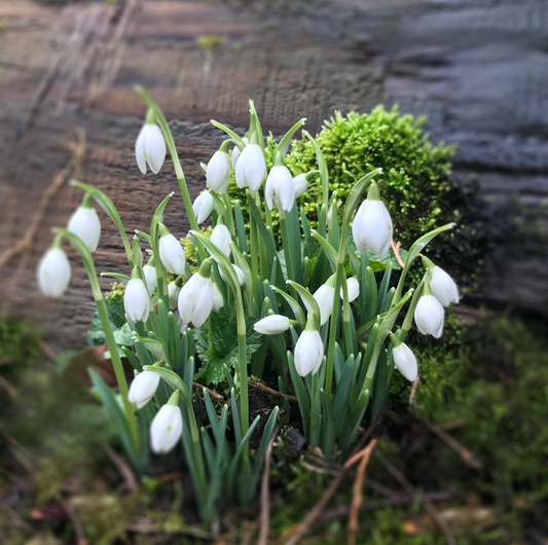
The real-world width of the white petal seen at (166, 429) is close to 0.011 metres.
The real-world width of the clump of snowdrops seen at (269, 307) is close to 0.149 metres.
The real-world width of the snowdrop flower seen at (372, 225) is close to 0.014 metres.
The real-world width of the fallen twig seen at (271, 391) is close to 0.002 metres.
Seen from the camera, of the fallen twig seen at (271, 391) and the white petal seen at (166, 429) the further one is the fallen twig.
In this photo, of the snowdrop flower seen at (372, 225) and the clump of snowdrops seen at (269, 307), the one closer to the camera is the snowdrop flower.
